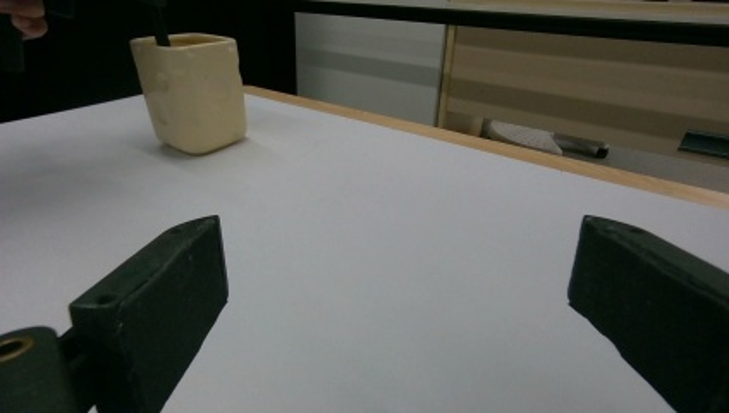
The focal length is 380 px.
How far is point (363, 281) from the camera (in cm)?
23.7
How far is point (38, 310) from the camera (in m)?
0.211
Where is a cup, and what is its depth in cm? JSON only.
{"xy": [188, 73], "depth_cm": 35.1}
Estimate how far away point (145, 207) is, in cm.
30.9
